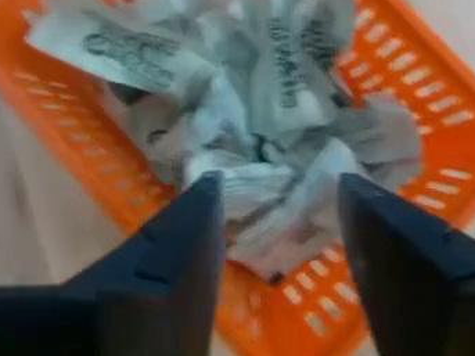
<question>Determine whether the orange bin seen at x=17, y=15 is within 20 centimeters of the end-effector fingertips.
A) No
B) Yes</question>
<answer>B) Yes</answer>
